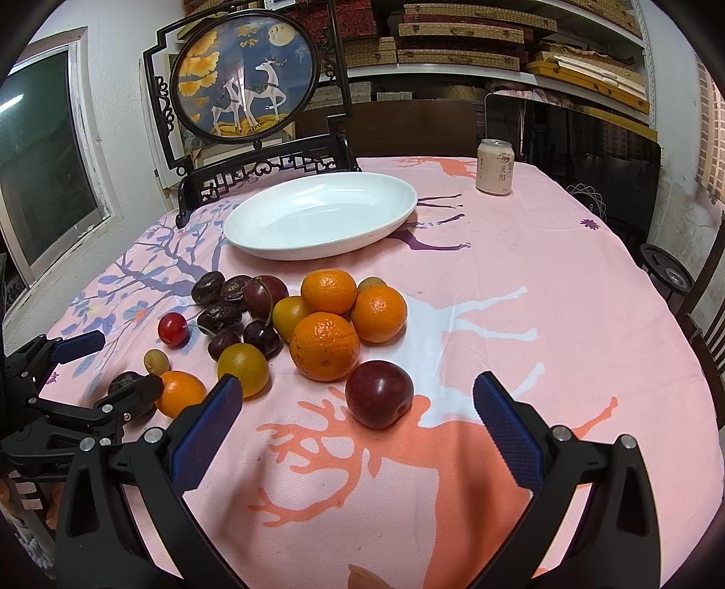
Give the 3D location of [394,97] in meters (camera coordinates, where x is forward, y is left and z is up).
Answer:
(0.991, -0.158, 0.872)

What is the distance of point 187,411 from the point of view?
0.08 metres

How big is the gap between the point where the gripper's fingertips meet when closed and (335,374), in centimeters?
4.5

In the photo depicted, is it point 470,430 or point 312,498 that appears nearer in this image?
point 312,498

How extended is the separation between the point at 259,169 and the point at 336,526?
600 mm

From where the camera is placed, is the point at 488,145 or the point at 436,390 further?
the point at 488,145

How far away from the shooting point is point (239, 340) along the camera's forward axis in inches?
7.73

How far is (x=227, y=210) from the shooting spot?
46.7cm

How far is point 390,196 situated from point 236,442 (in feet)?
1.16

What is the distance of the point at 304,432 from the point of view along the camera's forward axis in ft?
0.49

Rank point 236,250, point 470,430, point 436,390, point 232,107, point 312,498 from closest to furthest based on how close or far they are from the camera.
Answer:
point 312,498 → point 470,430 → point 436,390 → point 236,250 → point 232,107

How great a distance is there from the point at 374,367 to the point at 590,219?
41.5 cm

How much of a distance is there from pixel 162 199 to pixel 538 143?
182.9 cm

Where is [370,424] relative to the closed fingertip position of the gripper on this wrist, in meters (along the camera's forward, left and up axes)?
(0.013, -0.005, -0.035)

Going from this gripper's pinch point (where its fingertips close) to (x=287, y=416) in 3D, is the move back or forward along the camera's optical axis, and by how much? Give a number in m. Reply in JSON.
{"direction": "forward", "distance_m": 0.030}

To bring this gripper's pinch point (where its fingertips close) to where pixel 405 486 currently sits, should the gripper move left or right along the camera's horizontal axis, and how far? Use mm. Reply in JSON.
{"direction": "right", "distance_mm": 23}

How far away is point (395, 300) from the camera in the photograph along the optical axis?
0.19 metres

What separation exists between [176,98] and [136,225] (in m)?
1.01

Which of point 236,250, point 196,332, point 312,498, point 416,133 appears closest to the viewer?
point 312,498

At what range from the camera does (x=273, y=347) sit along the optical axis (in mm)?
196

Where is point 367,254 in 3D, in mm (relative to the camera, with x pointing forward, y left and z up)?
(294, -9, 44)

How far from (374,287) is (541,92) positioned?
133.9cm

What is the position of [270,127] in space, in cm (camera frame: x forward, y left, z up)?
(46.5, 17.6, 33.6)

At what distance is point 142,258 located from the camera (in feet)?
1.29

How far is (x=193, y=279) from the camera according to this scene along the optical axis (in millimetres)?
299

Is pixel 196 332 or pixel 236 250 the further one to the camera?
pixel 236 250

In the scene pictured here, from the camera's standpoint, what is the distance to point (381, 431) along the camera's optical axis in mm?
149
